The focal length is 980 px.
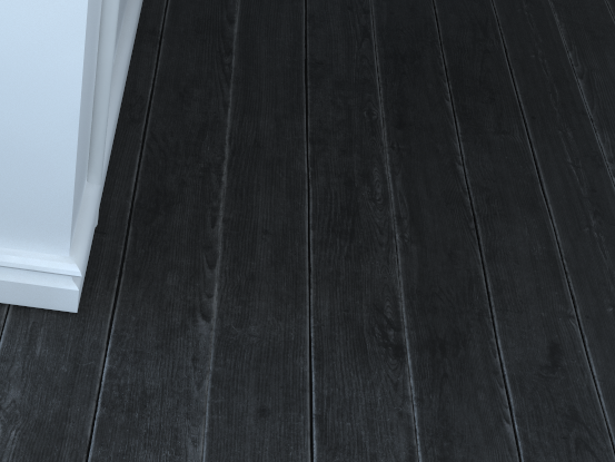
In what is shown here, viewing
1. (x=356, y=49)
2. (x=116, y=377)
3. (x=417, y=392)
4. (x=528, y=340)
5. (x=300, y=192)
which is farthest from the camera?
(x=356, y=49)

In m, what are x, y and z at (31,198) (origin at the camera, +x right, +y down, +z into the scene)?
(-0.42, -0.05, 1.49)

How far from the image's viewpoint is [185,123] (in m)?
2.04

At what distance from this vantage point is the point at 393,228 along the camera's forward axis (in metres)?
1.96

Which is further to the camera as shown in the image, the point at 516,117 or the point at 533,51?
the point at 533,51

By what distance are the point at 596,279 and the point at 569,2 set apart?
3.39ft

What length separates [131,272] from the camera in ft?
5.74

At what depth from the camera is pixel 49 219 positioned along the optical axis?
153cm

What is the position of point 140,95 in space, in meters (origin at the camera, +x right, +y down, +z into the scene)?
(-0.36, -0.29, 2.07)

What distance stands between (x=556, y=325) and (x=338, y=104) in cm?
68

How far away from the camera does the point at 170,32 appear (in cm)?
224

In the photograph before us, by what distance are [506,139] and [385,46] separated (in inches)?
15.3

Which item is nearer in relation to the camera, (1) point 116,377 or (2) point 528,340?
(1) point 116,377

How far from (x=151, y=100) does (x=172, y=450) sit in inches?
32.2

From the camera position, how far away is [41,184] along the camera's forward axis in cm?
147

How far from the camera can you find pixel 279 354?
1702mm

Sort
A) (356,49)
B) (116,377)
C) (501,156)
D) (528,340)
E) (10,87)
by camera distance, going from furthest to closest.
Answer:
(356,49) > (501,156) > (528,340) > (116,377) > (10,87)

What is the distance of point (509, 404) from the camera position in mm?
1743

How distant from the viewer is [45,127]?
1385 mm

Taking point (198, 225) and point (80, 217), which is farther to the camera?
point (198, 225)

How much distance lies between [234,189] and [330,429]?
0.54 meters

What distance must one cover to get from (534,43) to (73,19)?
1.57 metres

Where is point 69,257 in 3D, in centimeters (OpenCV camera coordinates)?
(-39, 4, 159)
